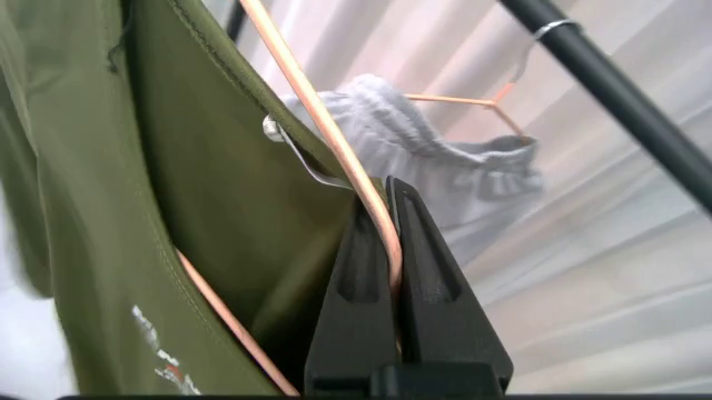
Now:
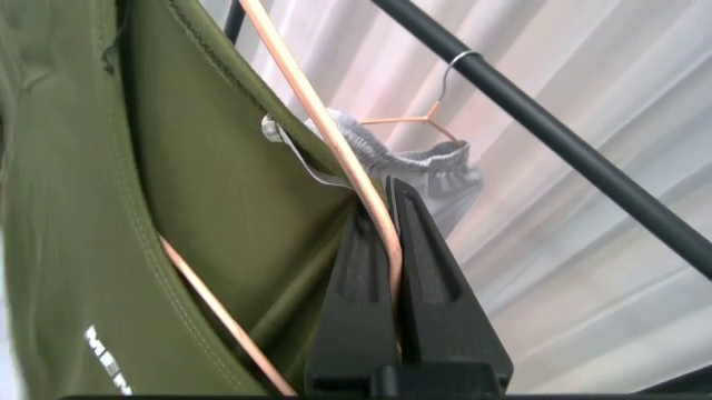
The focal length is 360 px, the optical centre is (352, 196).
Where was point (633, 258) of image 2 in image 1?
[673, 257]
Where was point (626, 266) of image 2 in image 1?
[664, 264]
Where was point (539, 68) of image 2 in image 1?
[605, 35]
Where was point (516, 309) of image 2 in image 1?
[534, 293]
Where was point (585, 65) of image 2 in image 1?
[664, 35]
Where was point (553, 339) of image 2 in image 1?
[568, 327]
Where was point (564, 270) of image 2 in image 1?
[593, 261]
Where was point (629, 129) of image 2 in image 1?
[702, 116]
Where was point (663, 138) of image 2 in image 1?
out of view
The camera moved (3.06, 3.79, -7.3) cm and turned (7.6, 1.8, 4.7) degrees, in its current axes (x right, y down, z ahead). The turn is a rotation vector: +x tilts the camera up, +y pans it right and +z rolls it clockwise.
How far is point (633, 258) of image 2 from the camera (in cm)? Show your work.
In image 1: (673, 257)
Lens distortion: too large to triangulate
Estimated depth ≈ 96.3 cm
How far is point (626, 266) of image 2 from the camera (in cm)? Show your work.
In image 1: (664, 264)
Lens distortion: too large to triangulate
Estimated depth ≈ 97.9 cm
